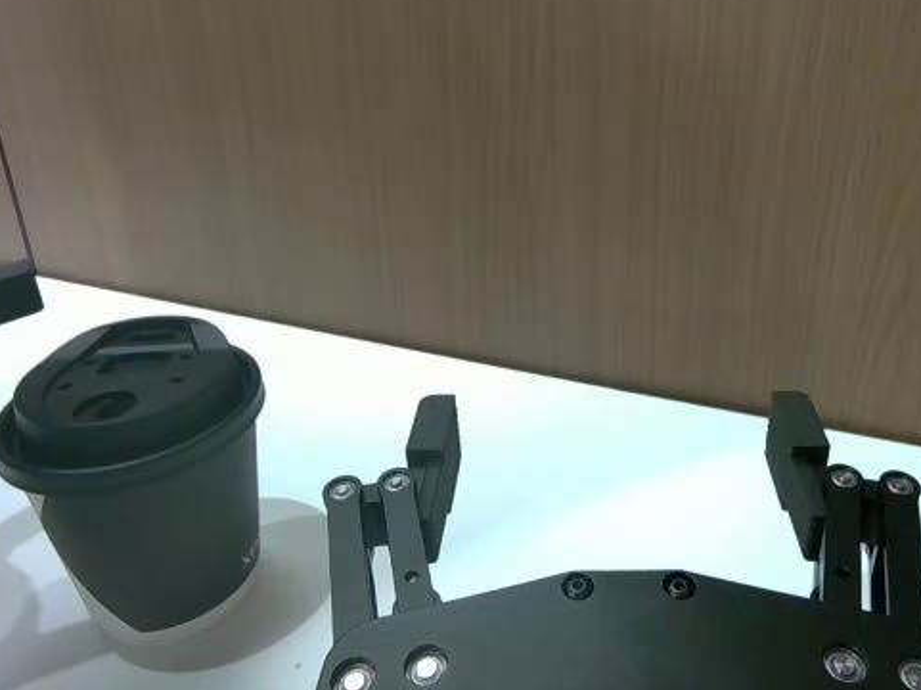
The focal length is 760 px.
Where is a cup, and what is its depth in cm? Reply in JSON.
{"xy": [133, 499], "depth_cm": 24.7}
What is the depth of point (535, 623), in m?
0.11
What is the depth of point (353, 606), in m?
0.13
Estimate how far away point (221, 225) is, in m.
0.52
